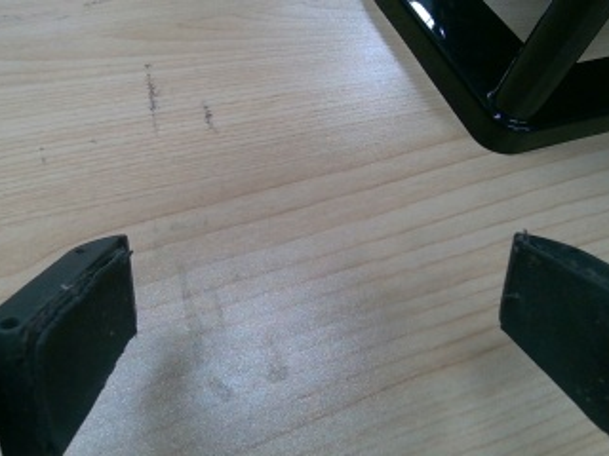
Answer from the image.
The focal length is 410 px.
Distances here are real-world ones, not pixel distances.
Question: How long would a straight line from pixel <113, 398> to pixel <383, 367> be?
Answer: I get 7.5 cm.

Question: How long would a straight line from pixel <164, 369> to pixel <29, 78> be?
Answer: I get 14.1 cm.

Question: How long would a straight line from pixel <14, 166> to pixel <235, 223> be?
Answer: I get 8.6 cm.

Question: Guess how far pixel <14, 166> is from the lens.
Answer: It's 14.4 cm away.

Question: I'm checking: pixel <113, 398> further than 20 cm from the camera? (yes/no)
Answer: no

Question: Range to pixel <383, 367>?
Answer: Around 11.9 cm.

